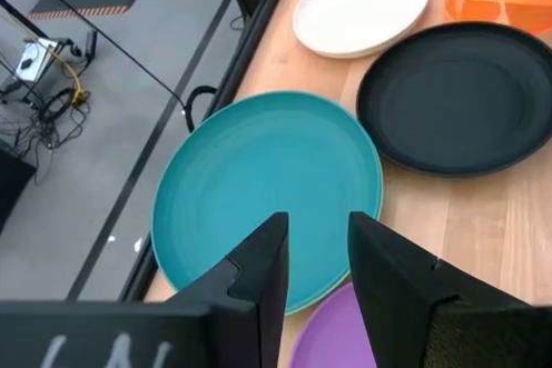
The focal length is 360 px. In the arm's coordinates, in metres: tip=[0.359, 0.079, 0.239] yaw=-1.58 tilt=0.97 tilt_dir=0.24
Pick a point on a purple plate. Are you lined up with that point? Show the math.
Purple plate: pixel (333, 335)
Going straight down, the gripper lands at: (395, 342)
Error right in the image ≈ -0.051 m
Error up in the image ≈ 0.008 m
Image right, in the arm's axes = (cos(yaw), sin(yaw)) = (cos(-1.58), sin(-1.58)) = (-0.009, -1.000)
Image up, in the arm's axes = (-sin(yaw), cos(yaw)) = (1.000, -0.009)
Move = error right × image right + error up × image up = -0.051 × (-0.009, -1.000) + 0.008 × (1.000, -0.009) = (0.008, 0.051) m
Goal = tip + move = (0.359, 0.079) + (0.008, 0.051) = (0.367, 0.130) m
Length of the move = √(0.008² + 0.051²) = 0.052 m
Lined up (within 0.02 m)? 0.052 ≥ 0.02, so no
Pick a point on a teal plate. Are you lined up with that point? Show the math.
Teal plate: pixel (260, 190)
Going straight down, the gripper lands at: (395, 342)
Error right in the image ≈ -0.120 m
Error up in the image ≈ 0.160 m
Image right, in the arm's axes = (cos(yaw), sin(yaw)) = (cos(-1.58), sin(-1.58)) = (-0.009, -1.000)
Image up, in the arm's axes = (-sin(yaw), cos(yaw)) = (1.000, -0.009)
Move = error right × image right + error up × image up = -0.120 × (-0.009, -1.000) + 0.160 × (1.000, -0.009) = (0.161, 0.119) m
Goal = tip + move = (0.359, 0.079) + (0.161, 0.119) = (0.520, 0.198) m
Length of the move = √(0.161² + 0.119²) = 0.200 m
Lined up (within 0.02 m)? 0.200 ≥ 0.02, so no
